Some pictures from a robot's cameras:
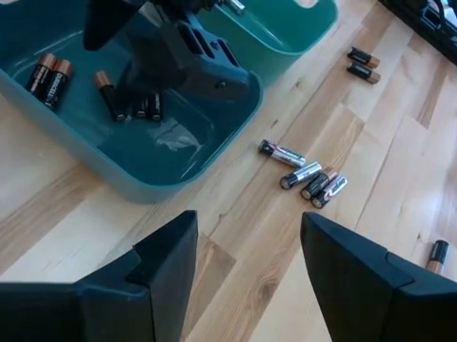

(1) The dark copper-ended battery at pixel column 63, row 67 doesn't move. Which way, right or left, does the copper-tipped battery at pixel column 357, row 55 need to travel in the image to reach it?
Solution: Left
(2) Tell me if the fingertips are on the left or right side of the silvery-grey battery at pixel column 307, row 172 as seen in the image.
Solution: Left
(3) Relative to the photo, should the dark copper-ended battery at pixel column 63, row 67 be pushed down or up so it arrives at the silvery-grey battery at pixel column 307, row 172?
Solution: Down
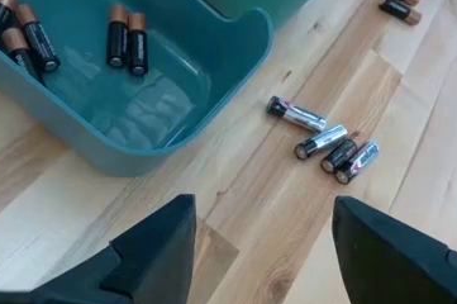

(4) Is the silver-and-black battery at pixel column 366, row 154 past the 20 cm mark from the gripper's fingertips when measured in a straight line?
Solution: Yes
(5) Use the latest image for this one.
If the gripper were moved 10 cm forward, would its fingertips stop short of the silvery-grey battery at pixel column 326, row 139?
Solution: Yes
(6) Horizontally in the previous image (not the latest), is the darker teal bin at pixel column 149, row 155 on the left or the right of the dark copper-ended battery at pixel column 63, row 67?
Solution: Right
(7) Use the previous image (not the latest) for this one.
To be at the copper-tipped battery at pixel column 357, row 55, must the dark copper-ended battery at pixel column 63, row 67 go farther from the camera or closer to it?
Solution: Farther
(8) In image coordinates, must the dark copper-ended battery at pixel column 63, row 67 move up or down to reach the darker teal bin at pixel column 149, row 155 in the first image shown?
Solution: Down
